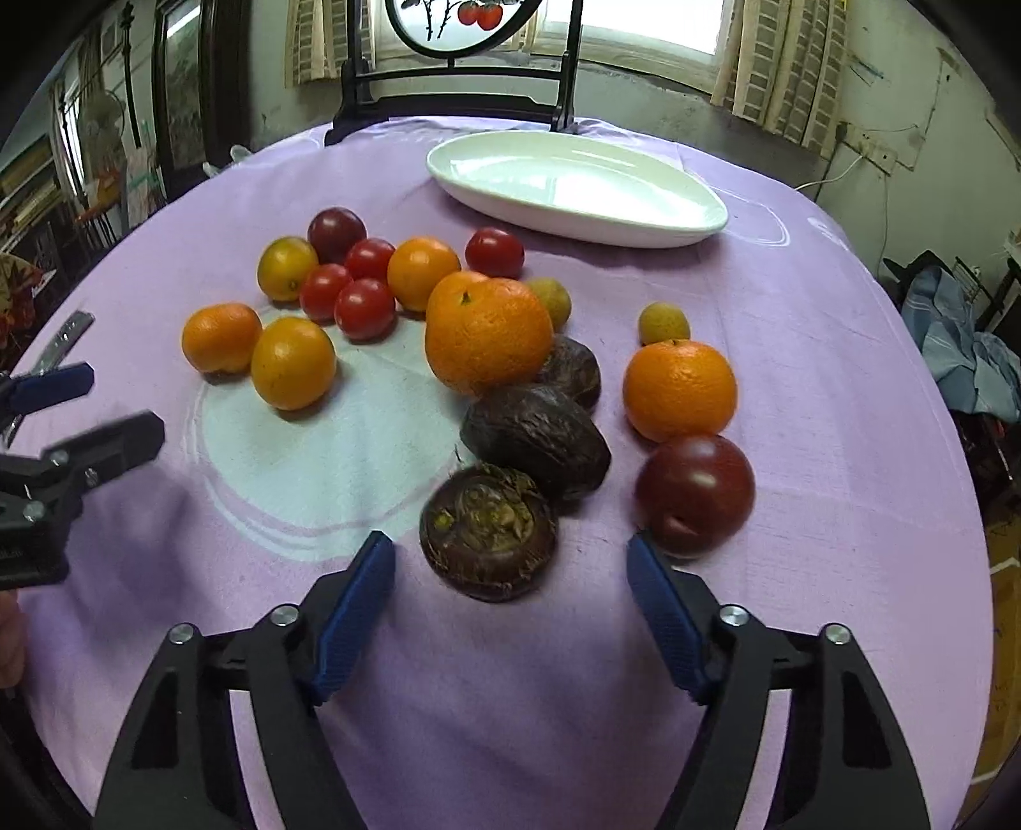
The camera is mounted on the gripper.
The distance between the lens and the red tomato at (494, 251) is 194 mm.
Taking depth into account, the red tomato at (494, 251) and the orange at (217, 338) are 146 mm apart.
The nearer to the camera, of the white oval plate at (551, 182) and the orange at (217, 338), is the orange.
Seen from the camera, the dark brown rough fruit at (487, 528) lies at a depth of 106 mm.
The physical width of the dark brown rough fruit at (487, 528) comes out to 40 mm.
